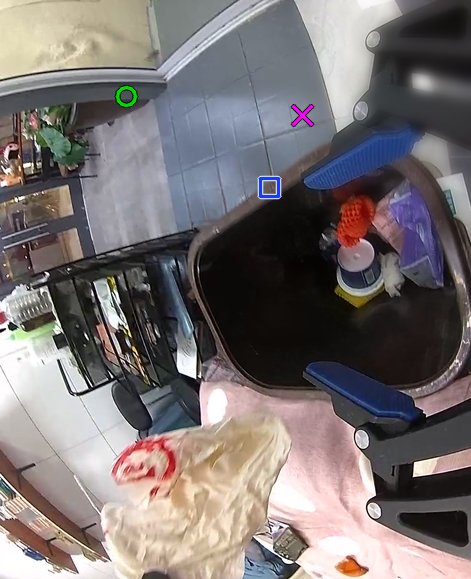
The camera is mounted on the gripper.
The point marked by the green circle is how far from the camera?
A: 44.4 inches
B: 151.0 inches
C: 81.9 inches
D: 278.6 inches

A: 44.4 inches

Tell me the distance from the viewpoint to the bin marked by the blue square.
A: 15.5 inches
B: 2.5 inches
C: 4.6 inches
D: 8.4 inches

D: 8.4 inches

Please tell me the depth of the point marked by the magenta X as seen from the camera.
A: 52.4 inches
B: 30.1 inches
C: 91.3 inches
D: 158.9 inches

B: 30.1 inches

